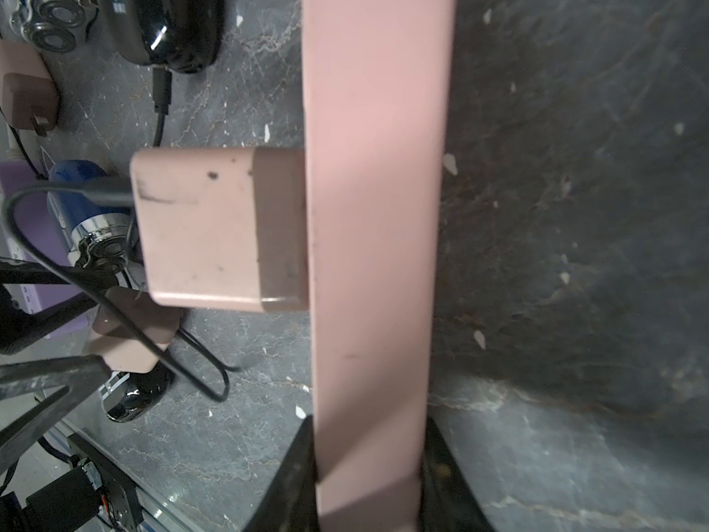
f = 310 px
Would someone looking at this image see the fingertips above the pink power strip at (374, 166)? No.
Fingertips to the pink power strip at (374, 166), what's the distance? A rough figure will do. 0.08 meters.
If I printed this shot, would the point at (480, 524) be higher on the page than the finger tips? No.
